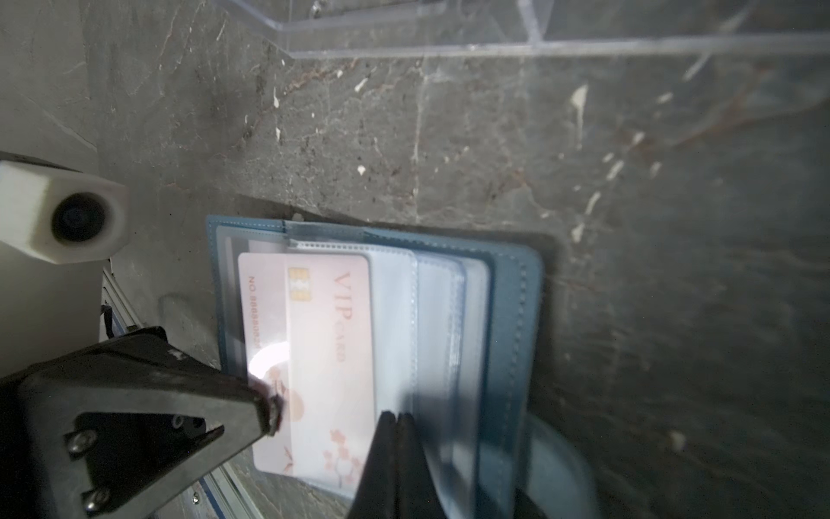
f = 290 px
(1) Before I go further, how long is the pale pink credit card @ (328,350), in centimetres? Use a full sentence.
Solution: In the real world, the longest dimension of the pale pink credit card @ (328,350) is about 9 centimetres.
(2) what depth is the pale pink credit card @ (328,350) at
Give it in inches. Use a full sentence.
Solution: In this image, the depth of the pale pink credit card @ (328,350) is roughly 4 inches.
